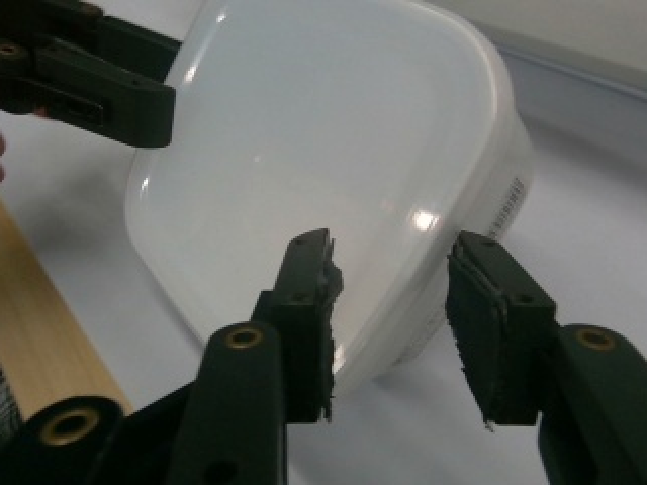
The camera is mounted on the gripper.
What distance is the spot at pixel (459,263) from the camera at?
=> ~8.6 cm.
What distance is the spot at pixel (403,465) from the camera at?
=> ~15.1 cm.
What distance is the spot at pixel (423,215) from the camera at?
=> ~9.6 cm.
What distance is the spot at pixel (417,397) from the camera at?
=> ~16.1 cm.
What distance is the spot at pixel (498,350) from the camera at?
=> ~6.9 cm.
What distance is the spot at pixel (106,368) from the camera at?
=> ~21.6 cm.
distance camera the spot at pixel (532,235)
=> ~17.6 cm.
